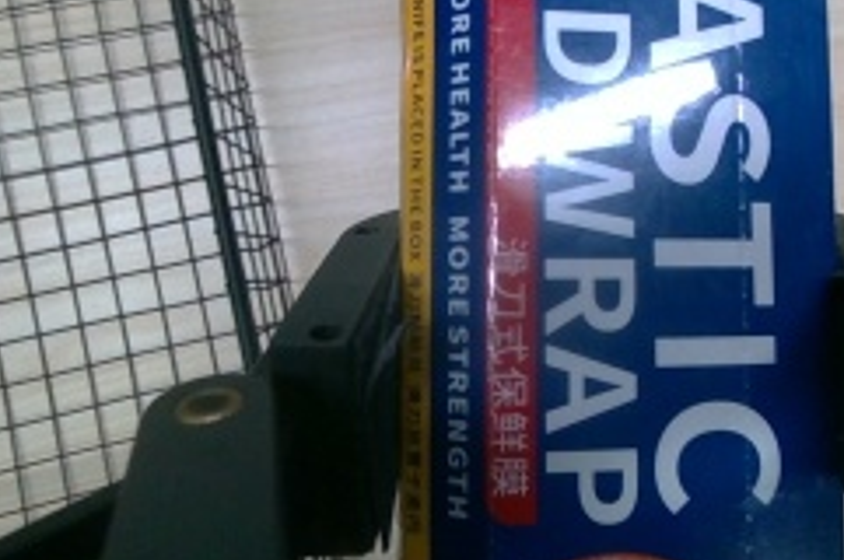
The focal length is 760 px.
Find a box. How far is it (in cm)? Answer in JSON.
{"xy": [621, 495], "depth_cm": 7.6}
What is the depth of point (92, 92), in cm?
24.6
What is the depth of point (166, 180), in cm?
24.8
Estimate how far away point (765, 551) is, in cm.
7.8
